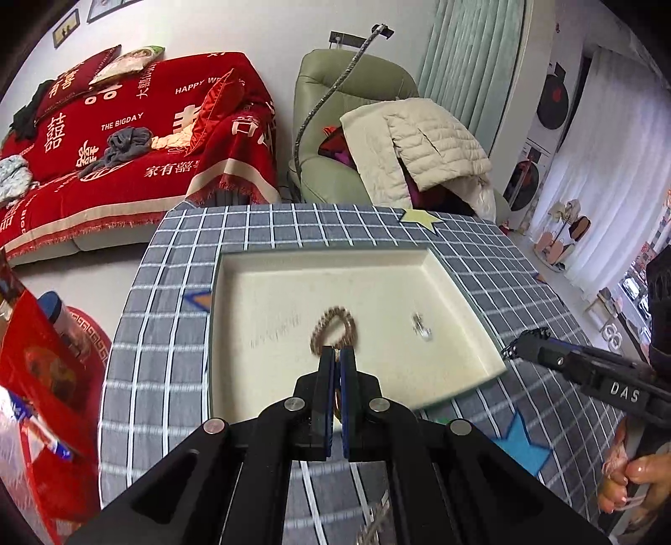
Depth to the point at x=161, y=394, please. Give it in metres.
roughly 0.181 m
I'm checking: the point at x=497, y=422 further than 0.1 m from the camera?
yes
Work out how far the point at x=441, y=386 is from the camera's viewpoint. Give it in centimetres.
roughly 23.8 cm
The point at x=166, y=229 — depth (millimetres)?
roughly 341 mm
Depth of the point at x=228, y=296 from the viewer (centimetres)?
roughly 27.2 cm
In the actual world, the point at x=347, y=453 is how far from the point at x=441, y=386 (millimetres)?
roughly 208 mm
